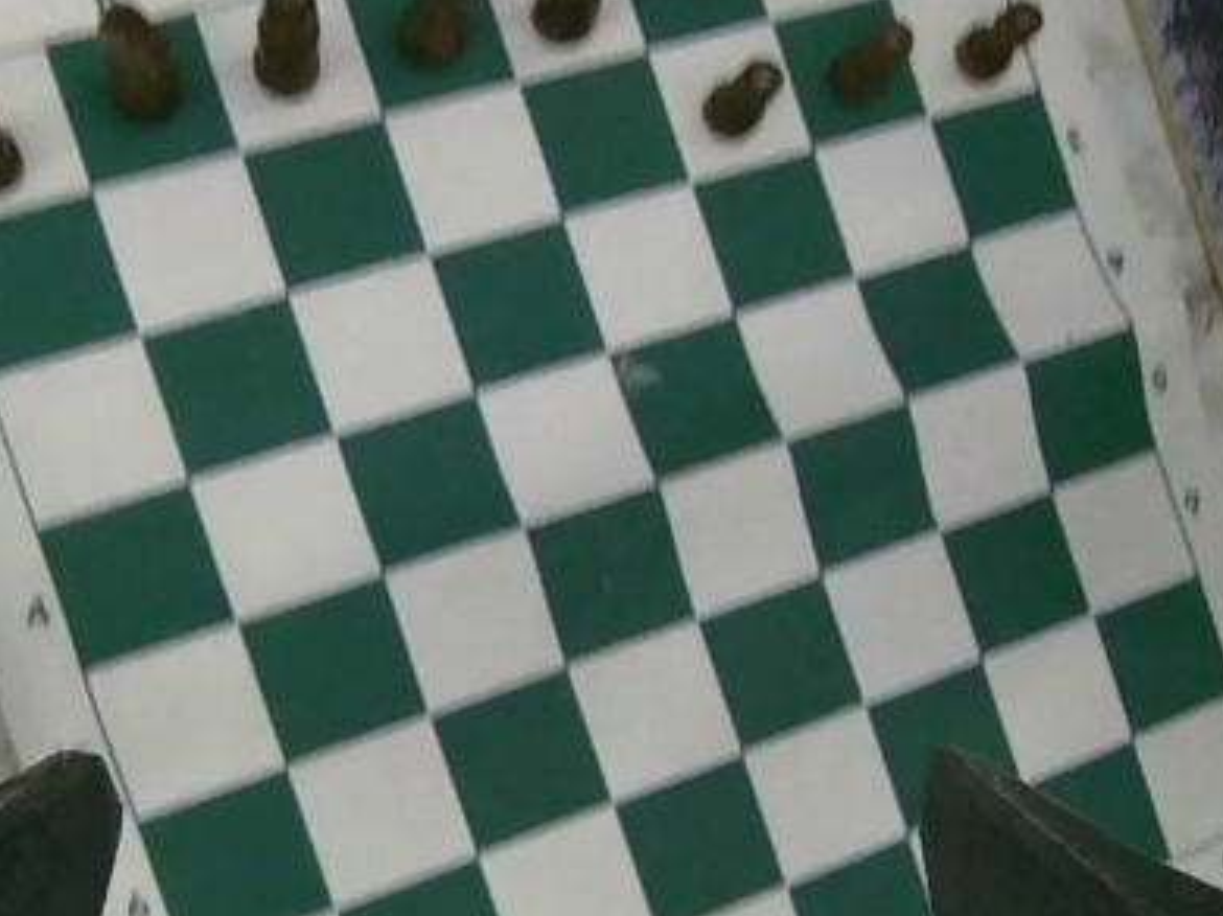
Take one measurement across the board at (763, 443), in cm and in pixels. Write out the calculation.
True size: about 33.4 cm
Edges: (2, 697), (1177, 305)
Apparent size = sqrt((1177 - 2)^2 + (697 - 305)^2) = 1239 px
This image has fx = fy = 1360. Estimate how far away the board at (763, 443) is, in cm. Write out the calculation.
Distance = focal length * true size / apparent size = 1360 * 33.4 / 1239 = 36.7 cm
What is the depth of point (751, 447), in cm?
36.2
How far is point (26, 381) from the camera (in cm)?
32.3
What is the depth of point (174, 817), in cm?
32.5
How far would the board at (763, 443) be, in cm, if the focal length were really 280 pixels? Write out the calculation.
Distance = focal length * true size / apparent size = 280 * 33.4 / 1239 = 7.5 cm
